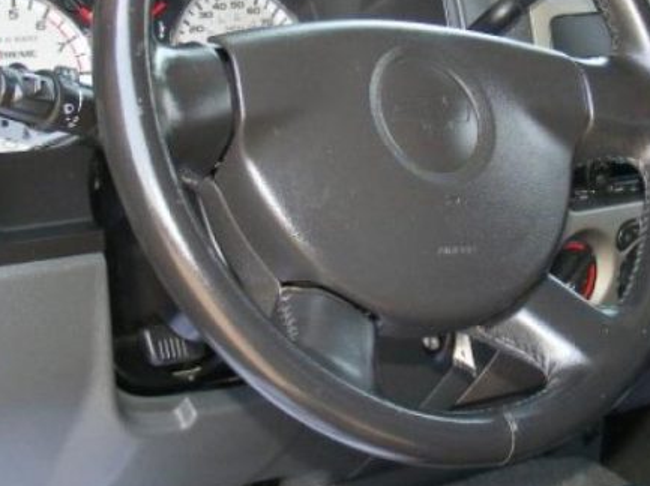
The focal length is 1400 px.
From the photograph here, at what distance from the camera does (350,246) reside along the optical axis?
1.16 metres

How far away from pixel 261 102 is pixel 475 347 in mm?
445

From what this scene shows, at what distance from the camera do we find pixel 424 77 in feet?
4.04

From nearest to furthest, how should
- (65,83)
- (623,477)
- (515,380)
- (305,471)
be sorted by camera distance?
1. (65,83)
2. (515,380)
3. (305,471)
4. (623,477)

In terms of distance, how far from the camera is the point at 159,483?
163cm

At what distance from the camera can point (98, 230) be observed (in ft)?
4.79

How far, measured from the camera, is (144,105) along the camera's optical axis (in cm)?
107

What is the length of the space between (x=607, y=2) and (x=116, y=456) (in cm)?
71

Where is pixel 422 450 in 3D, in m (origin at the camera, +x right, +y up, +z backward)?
(0.08, -0.16, -1.11)

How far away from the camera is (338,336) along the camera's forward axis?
115cm

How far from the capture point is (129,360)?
1588 millimetres

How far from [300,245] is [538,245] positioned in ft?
0.77

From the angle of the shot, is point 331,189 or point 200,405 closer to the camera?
point 331,189

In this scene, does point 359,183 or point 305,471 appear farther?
point 305,471

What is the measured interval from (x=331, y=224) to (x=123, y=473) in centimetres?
56

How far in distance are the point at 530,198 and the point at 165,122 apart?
35 cm

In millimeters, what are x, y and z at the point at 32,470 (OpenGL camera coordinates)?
(-309, -239, -1525)

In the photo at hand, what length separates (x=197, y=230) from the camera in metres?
1.08

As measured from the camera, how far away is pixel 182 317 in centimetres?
148

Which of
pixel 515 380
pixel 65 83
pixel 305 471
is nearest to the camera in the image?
pixel 65 83

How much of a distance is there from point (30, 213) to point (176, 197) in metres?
0.42

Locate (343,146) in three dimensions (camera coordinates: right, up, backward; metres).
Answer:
(0.02, 0.08, -1.18)
